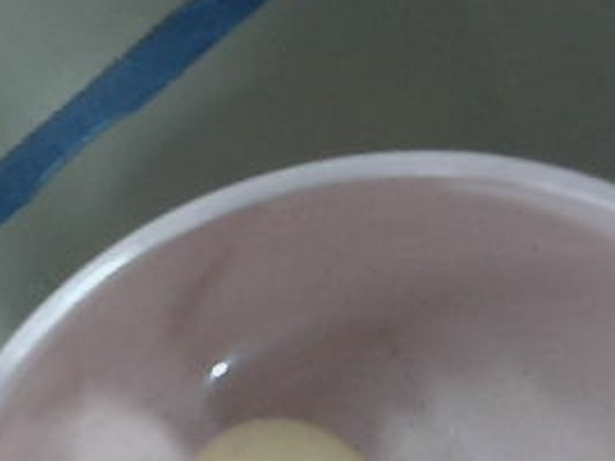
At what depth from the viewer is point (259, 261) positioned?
0.191 m

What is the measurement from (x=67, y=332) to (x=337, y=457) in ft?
0.152

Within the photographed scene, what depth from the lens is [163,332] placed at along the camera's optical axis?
0.192 metres

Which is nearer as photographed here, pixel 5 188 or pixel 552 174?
pixel 552 174

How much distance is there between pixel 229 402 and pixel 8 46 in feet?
0.271

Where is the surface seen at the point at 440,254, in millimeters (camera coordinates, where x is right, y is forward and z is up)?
(23, 188, -4)

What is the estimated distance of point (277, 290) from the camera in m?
0.199

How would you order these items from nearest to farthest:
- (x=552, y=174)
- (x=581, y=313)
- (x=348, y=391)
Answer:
(x=552, y=174) < (x=581, y=313) < (x=348, y=391)

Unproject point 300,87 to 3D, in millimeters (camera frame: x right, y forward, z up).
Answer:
(-1, 211, 28)

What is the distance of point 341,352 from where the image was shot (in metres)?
0.209

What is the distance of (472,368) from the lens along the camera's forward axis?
0.209m

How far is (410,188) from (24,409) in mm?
66

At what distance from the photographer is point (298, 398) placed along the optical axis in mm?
209

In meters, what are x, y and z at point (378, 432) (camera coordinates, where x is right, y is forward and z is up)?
(0.014, 0.211, -0.040)

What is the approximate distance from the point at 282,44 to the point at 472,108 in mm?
40

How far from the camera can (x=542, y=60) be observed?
0.701 ft

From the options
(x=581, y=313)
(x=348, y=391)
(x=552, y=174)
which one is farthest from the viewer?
(x=348, y=391)

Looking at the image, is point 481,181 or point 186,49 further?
point 186,49

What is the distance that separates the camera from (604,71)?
215 mm

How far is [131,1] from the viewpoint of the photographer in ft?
0.674

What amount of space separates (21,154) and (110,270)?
0.077 metres

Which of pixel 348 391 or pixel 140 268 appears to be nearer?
pixel 140 268

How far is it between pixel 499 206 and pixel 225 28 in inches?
2.98
